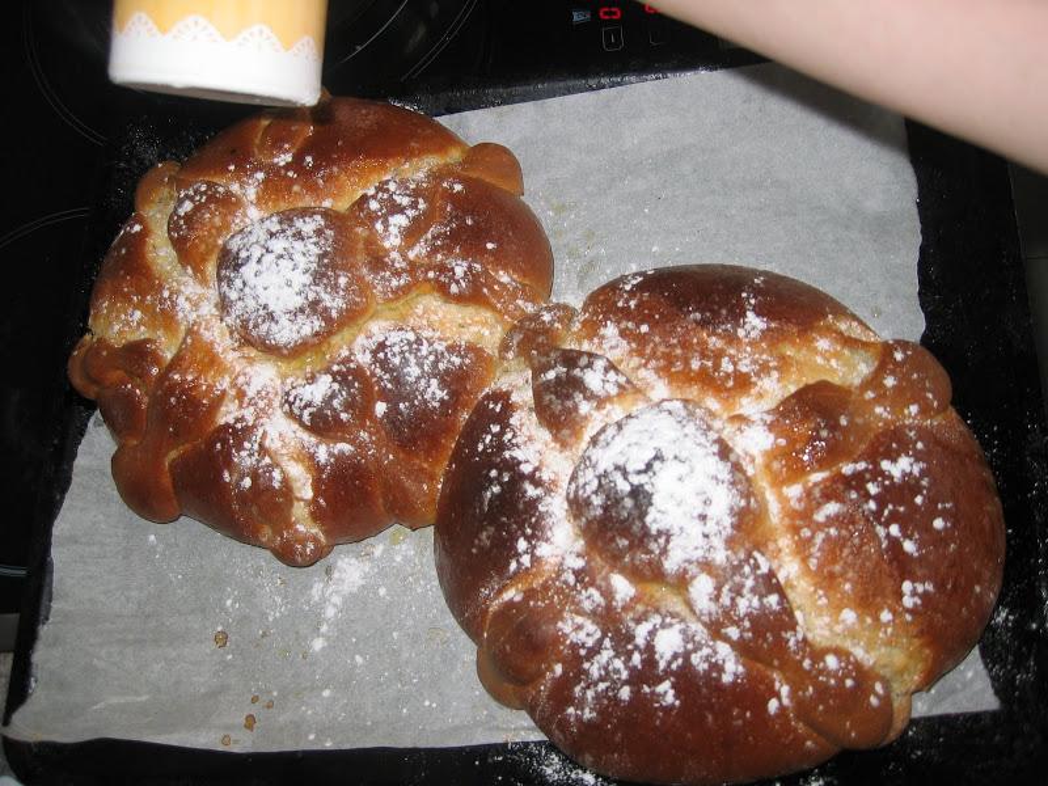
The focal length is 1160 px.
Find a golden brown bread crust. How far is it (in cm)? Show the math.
Pixel: (309, 322)
Edge pixels: (129, 503), (482, 146)
Size in the image = sqrt((482 - 129)^2 + (503 - 146)^2) = 502 px
Actual size: about 20.0 cm
Depth = focal length * actual size / size in the image = 1160 * 20.0 / 502 = 46.2 cm
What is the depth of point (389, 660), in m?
0.486
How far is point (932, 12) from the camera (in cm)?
35.3
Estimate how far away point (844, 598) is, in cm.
39.2
